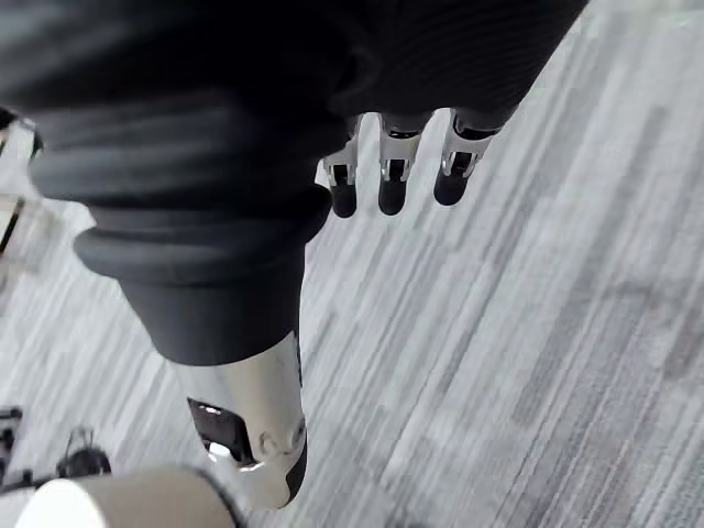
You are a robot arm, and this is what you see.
the surface at <410, 56> further than 1.4 in from cam yep
Give me the range from the camera to the surface at <147, 300>. 2.5 in
The surface at <235, 345> — depth? 2.7 in
Camera distance of the surface at <188, 359>? 2.7 in
I'd like the distance from the camera to the surface at <212, 350>. 2.7 in
Depth estimate for the surface at <173, 300>, please. 2.4 in
For this image, determine the depth of the surface at <491, 61>. 2.6 in
